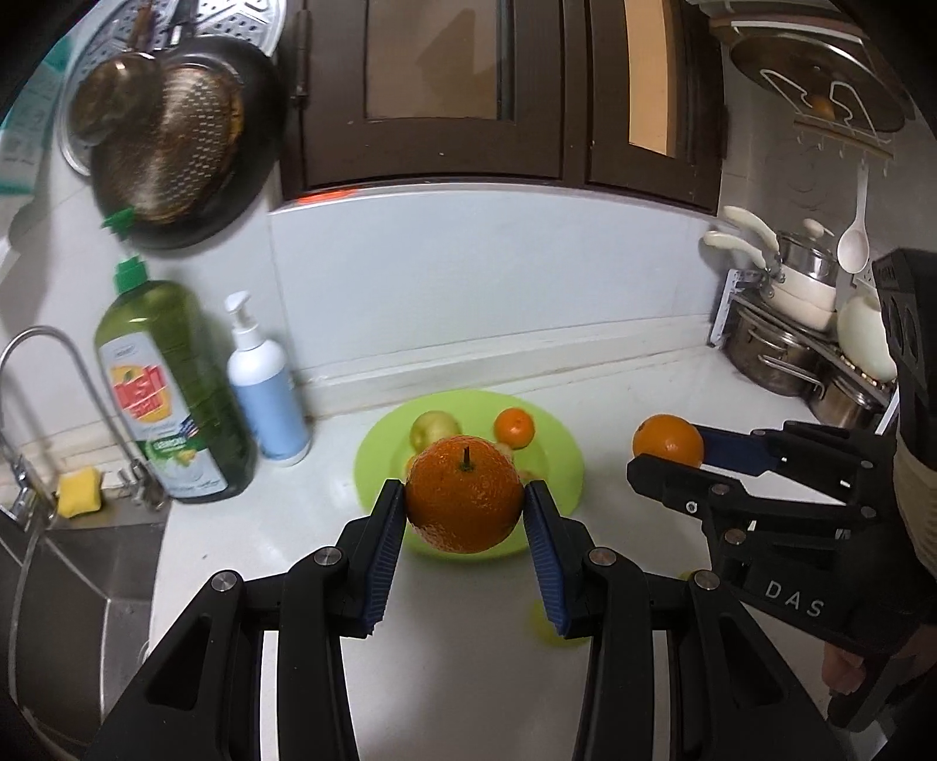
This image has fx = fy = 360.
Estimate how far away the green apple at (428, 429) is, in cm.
34.6
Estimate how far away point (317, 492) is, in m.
0.329
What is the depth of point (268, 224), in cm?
29.2
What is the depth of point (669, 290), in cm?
51.6
